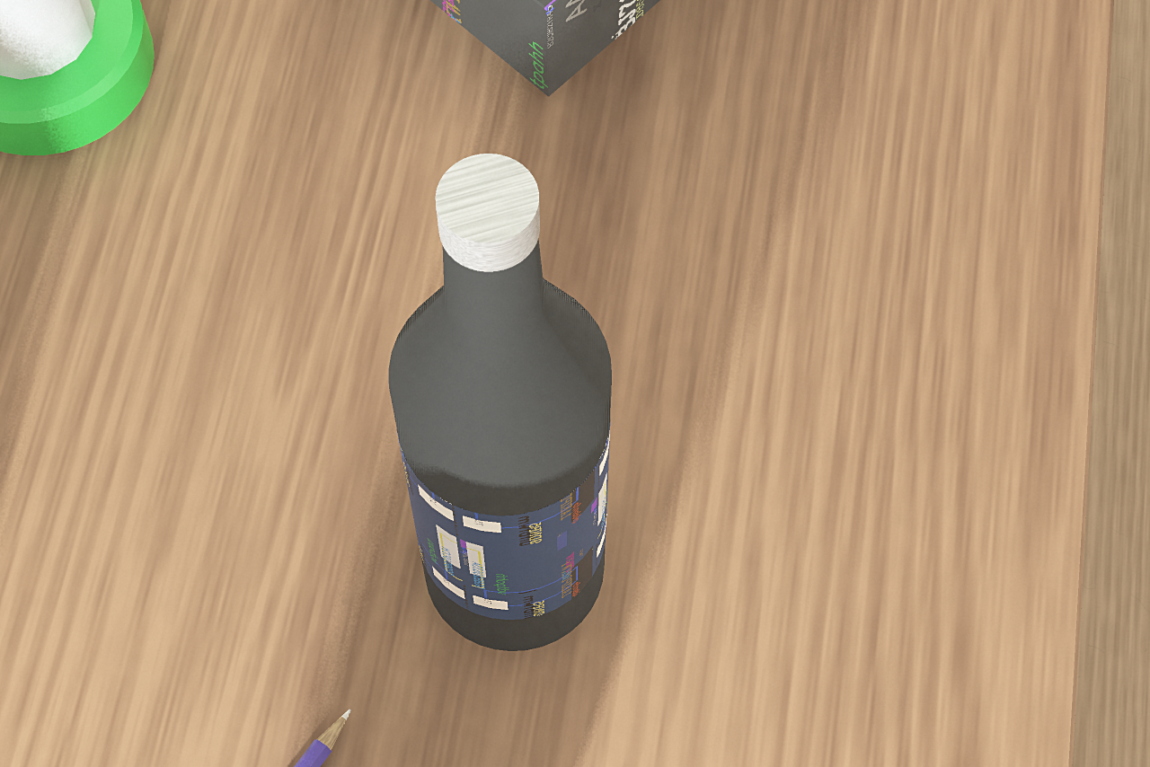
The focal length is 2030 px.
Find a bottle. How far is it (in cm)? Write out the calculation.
Pixel: (503, 421)
Opposite edges: (392, 402), (610, 402)
Apparent span = 610 − 392 = 218 px
True span ≈ 7.3 cm
Distance from the camera = focal length × true span / apparent span = 2030 × 7.3 / 218 = 68.0 cm
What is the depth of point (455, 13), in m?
0.969
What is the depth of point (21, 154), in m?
0.938
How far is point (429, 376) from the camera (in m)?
0.658
